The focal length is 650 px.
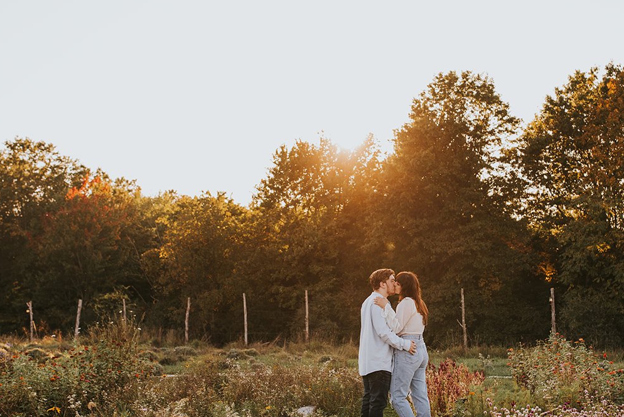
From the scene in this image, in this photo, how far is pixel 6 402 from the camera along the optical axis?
7162 mm

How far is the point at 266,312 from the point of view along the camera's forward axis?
26.7 m

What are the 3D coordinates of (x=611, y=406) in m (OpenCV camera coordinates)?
(2.70, 1.79, 5.69)

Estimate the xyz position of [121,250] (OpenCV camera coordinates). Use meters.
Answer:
(-9.44, 2.06, 33.73)

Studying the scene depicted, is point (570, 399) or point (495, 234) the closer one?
point (570, 399)

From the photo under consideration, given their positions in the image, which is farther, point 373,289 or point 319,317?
point 319,317

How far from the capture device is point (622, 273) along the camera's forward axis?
752 inches

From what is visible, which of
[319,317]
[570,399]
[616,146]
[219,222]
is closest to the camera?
[570,399]

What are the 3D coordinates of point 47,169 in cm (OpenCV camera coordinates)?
(-1477, -220, 3832)

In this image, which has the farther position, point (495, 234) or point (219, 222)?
point (219, 222)

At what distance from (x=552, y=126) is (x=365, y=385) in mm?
19177

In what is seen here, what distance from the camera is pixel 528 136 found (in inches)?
951

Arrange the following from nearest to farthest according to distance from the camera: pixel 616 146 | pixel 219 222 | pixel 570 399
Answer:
pixel 570 399 → pixel 616 146 → pixel 219 222

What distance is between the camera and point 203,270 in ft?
95.6

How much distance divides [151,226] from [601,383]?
3336cm

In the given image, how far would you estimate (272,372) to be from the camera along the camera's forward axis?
29.5 feet

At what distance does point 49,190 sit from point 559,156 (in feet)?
89.8

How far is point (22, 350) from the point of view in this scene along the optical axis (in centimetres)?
1322

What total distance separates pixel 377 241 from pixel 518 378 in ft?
55.1

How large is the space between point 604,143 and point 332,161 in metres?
13.4

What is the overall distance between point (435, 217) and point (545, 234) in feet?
13.1

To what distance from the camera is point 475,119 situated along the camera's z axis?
81.4 feet

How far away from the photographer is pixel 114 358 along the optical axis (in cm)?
852
